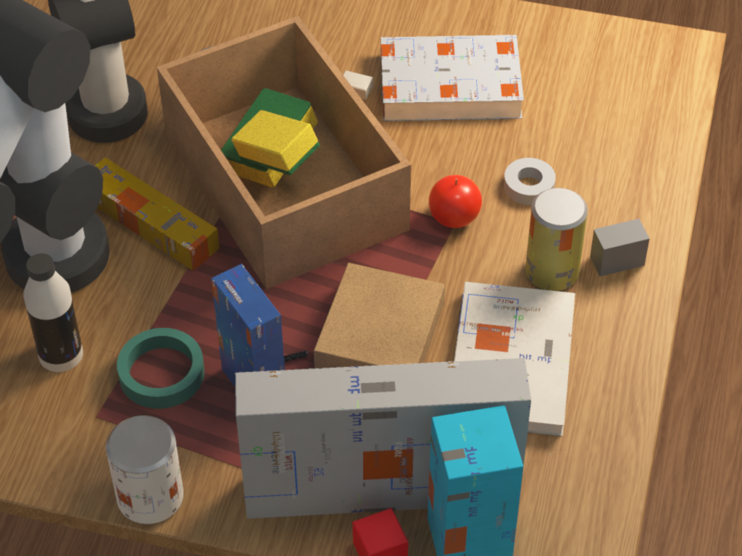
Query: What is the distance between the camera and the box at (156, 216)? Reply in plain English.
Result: From the viewpoint of this photo, the box at (156, 216) is 2.17 m away.
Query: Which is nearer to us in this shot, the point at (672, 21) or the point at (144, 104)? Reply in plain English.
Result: Depth-wise, of the point at (672, 21) and the point at (144, 104), the nearer is the point at (144, 104).
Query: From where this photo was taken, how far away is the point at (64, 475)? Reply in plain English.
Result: The point at (64, 475) sits 1.98 m from the camera.
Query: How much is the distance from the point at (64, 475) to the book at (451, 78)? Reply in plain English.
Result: A string stretched from the point at (64, 475) to the book at (451, 78) would measure 0.75 m.
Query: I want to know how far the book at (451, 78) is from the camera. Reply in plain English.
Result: In this image, the depth of the book at (451, 78) is roughly 2.33 m.
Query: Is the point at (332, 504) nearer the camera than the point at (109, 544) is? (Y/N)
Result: Y
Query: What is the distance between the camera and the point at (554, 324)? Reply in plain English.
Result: The camera sees the point at (554, 324) at a depth of 2.09 m.
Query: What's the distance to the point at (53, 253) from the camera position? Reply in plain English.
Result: The estimated depth of the point at (53, 253) from the camera is 2.12 m.
